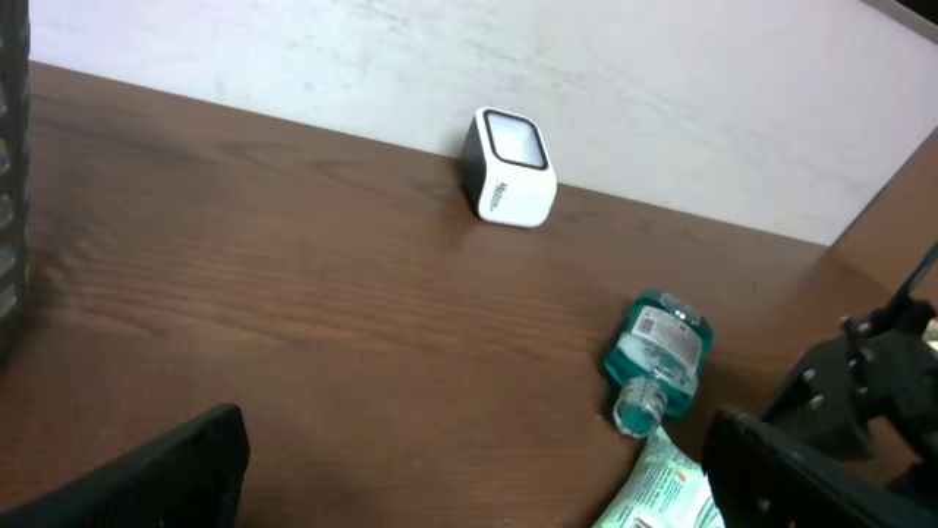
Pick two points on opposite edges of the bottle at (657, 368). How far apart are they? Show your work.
Real size: about 6.5 cm
Endpoints: (615, 348), (696, 387)
Apparent size = sqrt((696 - 615)^2 + (387 - 348)^2) = 90 px
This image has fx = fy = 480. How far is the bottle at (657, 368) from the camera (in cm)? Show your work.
Distance = focal length * real size / apparent size = 480 * 6.5 / 90 = 34.7 cm
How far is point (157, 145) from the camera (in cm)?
40.7
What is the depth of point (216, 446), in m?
0.085
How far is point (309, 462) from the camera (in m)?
0.243
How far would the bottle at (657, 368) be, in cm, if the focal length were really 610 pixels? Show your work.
Distance = focal length * real size / apparent size = 610 * 6.5 / 90 = 44.1 cm
